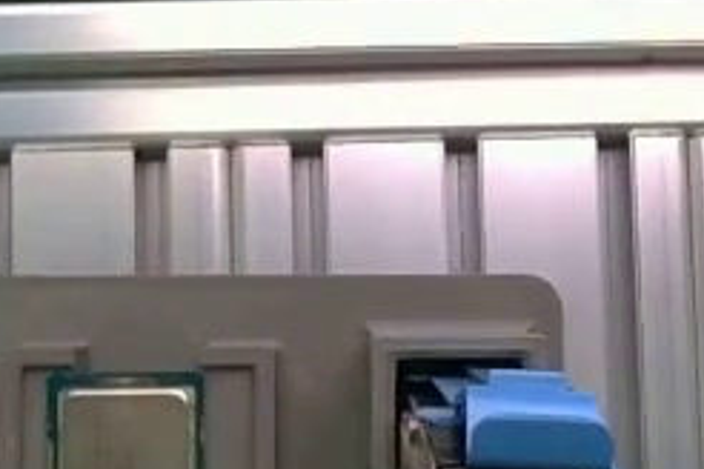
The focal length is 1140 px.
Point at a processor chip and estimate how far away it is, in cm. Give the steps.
Pixel: (124, 430)
Opposite edges: (52, 453), (198, 453)
Size in pixels = 198 - 52 = 146 px
True size ≈ 3.4 cm
Distance = focal length · true size / size in pixels = 1140 · 3.4 / 146 = 26.5 cm
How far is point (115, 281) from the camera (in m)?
0.278
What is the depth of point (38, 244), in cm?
28.4
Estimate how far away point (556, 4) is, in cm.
29.6
